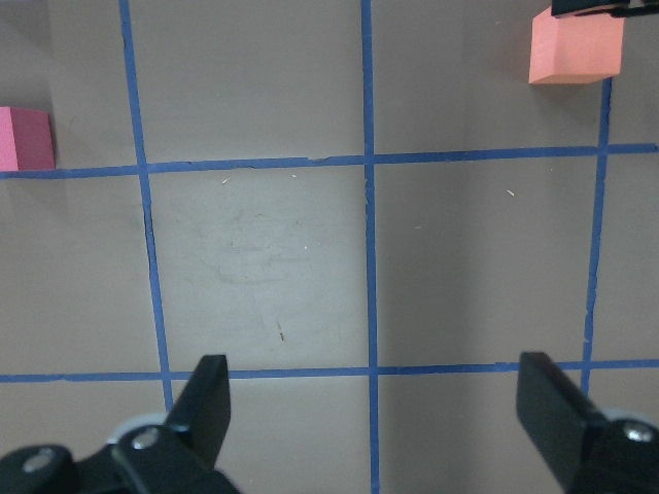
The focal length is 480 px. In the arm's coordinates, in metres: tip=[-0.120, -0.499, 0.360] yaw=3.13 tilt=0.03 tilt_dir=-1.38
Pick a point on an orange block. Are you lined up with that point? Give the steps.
Orange block: at (575, 50)
Going straight down, the gripper lands at: (358, 221)
Gap right in the picture ≈ 0.188 m
Gap up in the picture ≈ 0.156 m
Picture right, in the arm's axes = (cos(yaw), sin(yaw)) = (cos(3.13), sin(3.13)) = (-1.000, 0.012)
Picture up, in the arm's axes = (-sin(yaw), cos(yaw)) = (-0.012, -1.000)
Move = gap right · picture right + gap up · picture up = 0.188 · (-1.000, 0.012) + 0.156 · (-0.012, -1.000) = (-0.190, -0.154) m
Target = tip + move = (-0.120, -0.499) + (-0.190, -0.154) = (-0.310, -0.653) m
Length of the move = √((-0.190)² + (-0.154)²) = 0.245 m
Lined up (within 0.02 m)? 0.245 ≥ 0.02, so no
